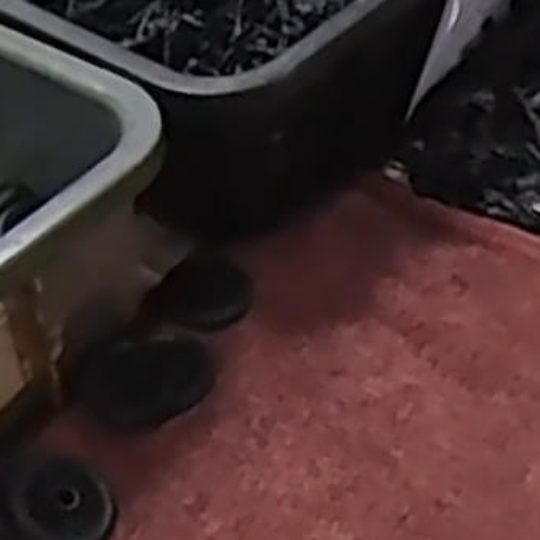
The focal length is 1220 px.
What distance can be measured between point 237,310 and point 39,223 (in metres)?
0.114

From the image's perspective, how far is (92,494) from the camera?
442mm

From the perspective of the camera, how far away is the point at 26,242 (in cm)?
41.9

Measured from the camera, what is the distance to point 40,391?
1.514 feet

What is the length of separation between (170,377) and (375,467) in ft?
0.289

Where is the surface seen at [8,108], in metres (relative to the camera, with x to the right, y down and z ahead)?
(-0.115, -0.071, 0.532)

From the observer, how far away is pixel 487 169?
54.2 centimetres

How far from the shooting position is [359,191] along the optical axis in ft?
1.790

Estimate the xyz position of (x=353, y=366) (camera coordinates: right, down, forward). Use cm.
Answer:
(3.3, 3.8, 49.0)

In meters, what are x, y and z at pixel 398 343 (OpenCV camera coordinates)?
(0.051, 0.029, 0.497)

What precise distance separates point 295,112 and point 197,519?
0.539 ft

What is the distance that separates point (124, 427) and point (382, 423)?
0.098m

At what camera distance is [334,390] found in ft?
1.582

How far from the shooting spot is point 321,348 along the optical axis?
1.630 ft

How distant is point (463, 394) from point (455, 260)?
0.071 meters

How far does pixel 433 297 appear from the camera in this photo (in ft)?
1.681

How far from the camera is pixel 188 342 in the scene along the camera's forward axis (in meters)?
0.497

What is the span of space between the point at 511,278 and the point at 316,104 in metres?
0.110
